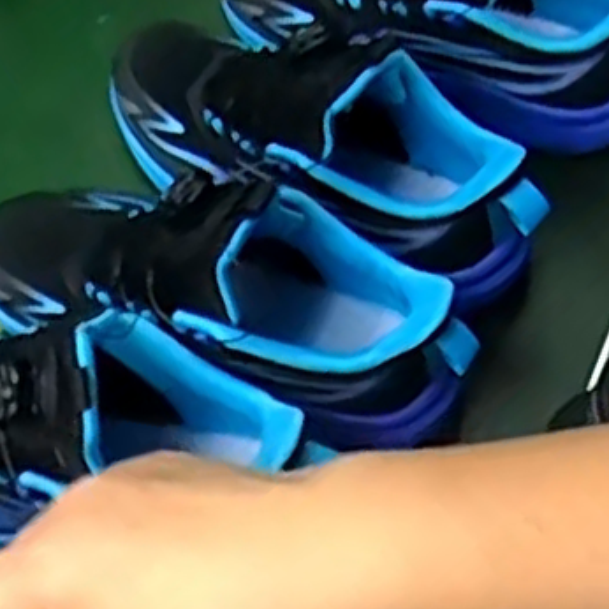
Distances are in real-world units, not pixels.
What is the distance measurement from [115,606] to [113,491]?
0.032m

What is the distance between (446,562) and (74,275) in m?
0.289

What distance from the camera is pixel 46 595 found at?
28.7 cm

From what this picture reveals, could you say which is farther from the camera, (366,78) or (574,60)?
(574,60)

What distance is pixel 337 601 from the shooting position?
281 mm

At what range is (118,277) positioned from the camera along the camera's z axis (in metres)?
0.494

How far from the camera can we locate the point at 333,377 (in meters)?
0.467

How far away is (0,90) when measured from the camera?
0.638 m

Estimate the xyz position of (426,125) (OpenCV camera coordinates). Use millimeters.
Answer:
(60, -88, 532)

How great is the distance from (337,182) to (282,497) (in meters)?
0.226

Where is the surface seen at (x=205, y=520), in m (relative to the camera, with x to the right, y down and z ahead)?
(-0.026, 0.056, 0.289)

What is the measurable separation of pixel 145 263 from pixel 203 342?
0.152ft

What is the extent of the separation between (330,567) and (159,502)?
5.0cm

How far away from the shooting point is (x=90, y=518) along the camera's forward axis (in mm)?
292

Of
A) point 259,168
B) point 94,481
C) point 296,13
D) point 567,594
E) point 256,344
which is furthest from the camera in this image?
point 296,13

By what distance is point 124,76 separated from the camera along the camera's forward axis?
58.8 cm

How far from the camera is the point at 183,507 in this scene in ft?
0.959

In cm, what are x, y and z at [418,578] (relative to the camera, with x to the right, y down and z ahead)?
(2.8, 6.8, 27.5)

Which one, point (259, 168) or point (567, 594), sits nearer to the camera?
point (567, 594)

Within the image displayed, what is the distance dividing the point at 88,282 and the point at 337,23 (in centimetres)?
19.2

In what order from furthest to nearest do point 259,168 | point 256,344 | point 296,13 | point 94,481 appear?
1. point 296,13
2. point 259,168
3. point 256,344
4. point 94,481

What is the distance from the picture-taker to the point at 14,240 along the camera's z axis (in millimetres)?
544

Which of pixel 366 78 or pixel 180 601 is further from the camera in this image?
pixel 366 78
